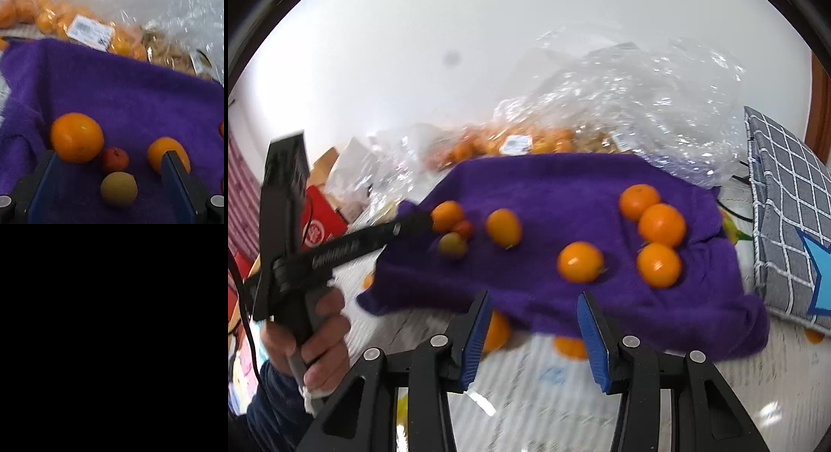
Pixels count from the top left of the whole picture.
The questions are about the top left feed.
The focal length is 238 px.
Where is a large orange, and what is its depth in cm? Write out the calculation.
Pixel: (76, 137)
Edge pixels: (76, 112), (76, 162)
Apparent size = 162 − 112 = 50 px
Actual size ≈ 3.7 cm
Distance from the camera = focal length × actual size ÷ apparent size = 238 × 3.7 ÷ 50 = 17.6 cm
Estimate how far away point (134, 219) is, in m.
0.16
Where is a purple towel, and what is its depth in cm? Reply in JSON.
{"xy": [133, 97], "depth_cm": 27.4}
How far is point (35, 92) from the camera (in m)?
0.18
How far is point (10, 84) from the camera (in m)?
0.21
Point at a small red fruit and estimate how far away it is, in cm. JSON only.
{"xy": [115, 159], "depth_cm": 17.6}
